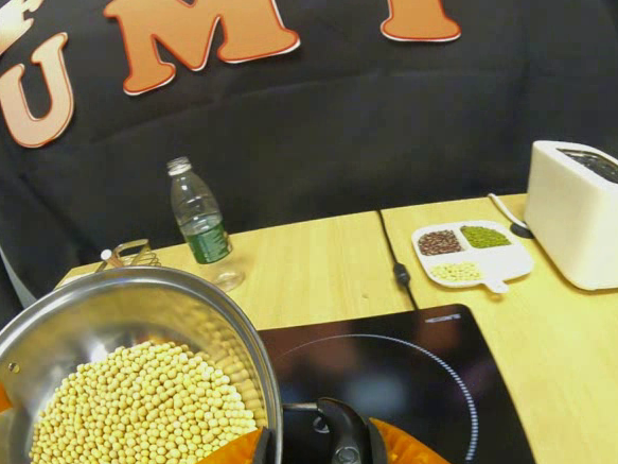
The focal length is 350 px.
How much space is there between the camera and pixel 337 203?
711mm

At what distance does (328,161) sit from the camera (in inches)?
26.22

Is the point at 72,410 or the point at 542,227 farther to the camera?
the point at 542,227

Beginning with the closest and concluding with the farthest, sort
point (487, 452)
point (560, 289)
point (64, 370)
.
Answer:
1. point (487, 452)
2. point (64, 370)
3. point (560, 289)

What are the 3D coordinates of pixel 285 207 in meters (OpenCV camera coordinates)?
(-0.049, -0.059, 0.722)

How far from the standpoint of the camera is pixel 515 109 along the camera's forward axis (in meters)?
0.57

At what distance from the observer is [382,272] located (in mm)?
461

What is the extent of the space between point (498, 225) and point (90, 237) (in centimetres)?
91.4

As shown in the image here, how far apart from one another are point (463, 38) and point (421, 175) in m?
0.35

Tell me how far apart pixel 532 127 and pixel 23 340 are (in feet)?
2.88

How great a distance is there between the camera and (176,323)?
0.22 meters

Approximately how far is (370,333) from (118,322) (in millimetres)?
221

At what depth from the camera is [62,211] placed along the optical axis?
0.73 m

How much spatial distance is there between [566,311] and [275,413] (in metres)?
0.36

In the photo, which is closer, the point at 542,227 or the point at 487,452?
the point at 487,452

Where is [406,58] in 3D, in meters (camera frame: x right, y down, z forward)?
(0.178, -0.377, 0.548)

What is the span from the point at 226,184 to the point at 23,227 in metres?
0.67

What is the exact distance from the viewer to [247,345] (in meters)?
0.15

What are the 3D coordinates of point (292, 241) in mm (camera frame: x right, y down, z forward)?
(-30, 19, 603)

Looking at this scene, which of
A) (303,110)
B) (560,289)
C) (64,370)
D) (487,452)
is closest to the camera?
(487,452)

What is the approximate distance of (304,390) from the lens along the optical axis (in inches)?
9.98

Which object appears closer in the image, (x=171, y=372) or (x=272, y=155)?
(x=171, y=372)

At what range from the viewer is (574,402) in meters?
0.20
